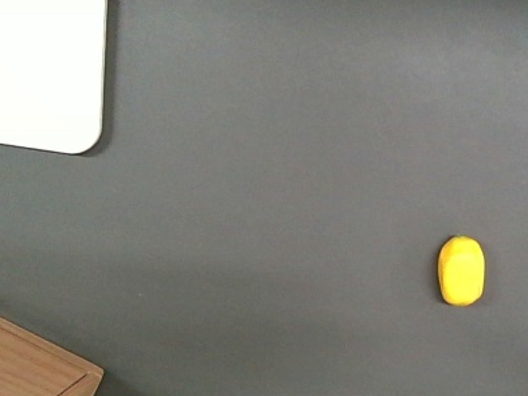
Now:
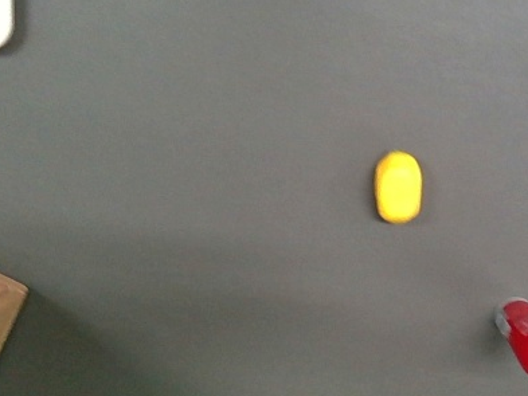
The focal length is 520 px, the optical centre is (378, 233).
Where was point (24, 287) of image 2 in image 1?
[101, 370]
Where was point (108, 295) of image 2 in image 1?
[178, 378]
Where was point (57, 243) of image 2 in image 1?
[132, 328]
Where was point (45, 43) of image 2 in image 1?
[128, 144]
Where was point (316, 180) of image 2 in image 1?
[379, 264]
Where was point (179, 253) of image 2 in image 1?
[246, 336]
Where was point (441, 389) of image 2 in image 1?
out of view
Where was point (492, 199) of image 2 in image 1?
out of view
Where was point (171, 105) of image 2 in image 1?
[241, 196]
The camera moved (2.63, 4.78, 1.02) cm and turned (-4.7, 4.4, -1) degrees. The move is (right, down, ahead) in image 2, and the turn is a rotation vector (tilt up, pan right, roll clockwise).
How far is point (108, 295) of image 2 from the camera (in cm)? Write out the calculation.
Same point in image 1: (178, 378)
Lens distortion: small
Corrected for the turn = (178, 378) rotated by (4.7, -4.4, 1) degrees = (133, 333)
Shift in y = 333 - 295 = 38 px
Pixels from centre = 333 - 233 = 100 px
Depth = (focal length * move down - pixels from centre * move ahead) / shift = (520 * 4.78 - 100 * 1.02) / 38 = (2485.6 - 102) / 38 = 2383.6 / 38 = 62.7 cm
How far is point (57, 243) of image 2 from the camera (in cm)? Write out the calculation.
Same point in image 1: (132, 328)
Lens distortion: small
Corrected for the turn = (132, 328) rotated by (4.7, -4.4, 1) degrees = (83, 283)
Shift in y = 283 - 243 = 40 px
Pixels from centre = 283 - 233 = 50 px
Depth = (focal length * move down - pixels from centre * move ahead) / shift = (520 * 4.78 - 50 * 1.02) / 40 = (2485.6 - 51) / 40 = 2434.6 / 40 = 60.9 cm
